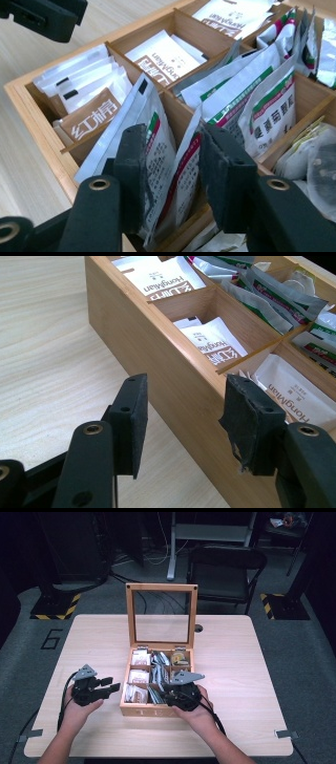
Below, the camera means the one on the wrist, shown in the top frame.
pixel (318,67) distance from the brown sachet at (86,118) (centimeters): 16.4
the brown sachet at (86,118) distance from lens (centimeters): 17.2
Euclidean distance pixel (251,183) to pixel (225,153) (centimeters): 1.1
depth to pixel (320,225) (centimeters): 5.5
